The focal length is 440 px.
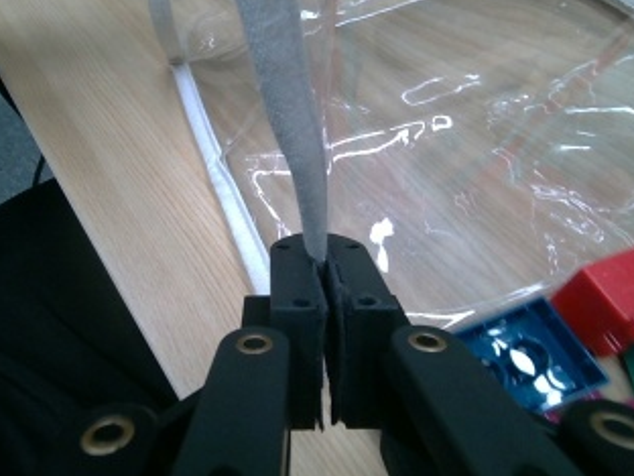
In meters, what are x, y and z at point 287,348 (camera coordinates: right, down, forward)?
(-0.005, 0.017, 0.069)

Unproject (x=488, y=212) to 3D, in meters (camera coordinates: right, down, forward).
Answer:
(0.071, -0.011, 0.191)

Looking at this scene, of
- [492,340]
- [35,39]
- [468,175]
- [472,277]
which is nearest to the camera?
[492,340]

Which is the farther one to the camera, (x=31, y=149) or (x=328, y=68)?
(x=31, y=149)

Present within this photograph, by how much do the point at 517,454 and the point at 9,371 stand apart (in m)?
0.250

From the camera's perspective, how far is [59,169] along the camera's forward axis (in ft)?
0.695

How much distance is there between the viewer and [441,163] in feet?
0.677

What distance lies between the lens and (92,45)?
0.881 ft

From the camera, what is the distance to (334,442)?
14.4cm

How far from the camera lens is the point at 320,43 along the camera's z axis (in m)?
0.257

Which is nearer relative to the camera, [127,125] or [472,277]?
[472,277]

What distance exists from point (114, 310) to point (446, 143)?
0.199 m

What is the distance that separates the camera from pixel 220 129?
0.729ft

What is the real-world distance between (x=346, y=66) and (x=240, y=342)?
0.210 metres

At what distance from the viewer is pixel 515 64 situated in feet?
0.792

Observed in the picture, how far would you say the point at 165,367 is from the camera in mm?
158

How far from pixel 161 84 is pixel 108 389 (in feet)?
0.557

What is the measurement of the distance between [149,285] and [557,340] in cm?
15.0

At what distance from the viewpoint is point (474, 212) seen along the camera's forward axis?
19.1 centimetres

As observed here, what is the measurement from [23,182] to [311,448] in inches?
46.97

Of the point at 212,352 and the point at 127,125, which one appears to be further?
the point at 127,125

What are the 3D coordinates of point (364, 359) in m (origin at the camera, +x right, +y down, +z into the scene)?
(0.008, 0.021, 0.078)

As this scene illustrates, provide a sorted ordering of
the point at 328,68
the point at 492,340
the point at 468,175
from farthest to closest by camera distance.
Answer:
the point at 328,68, the point at 468,175, the point at 492,340
